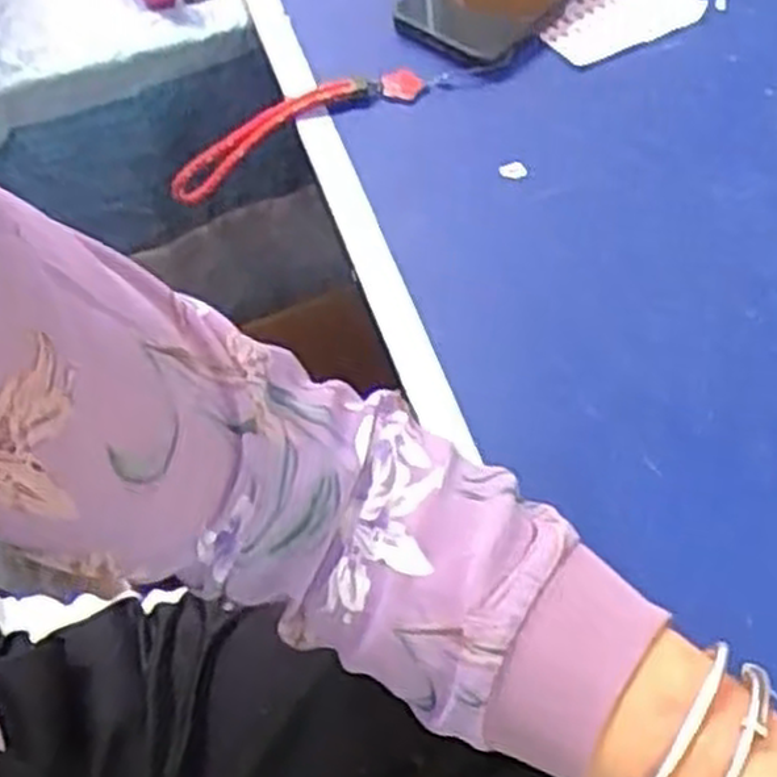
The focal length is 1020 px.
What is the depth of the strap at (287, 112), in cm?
57.4
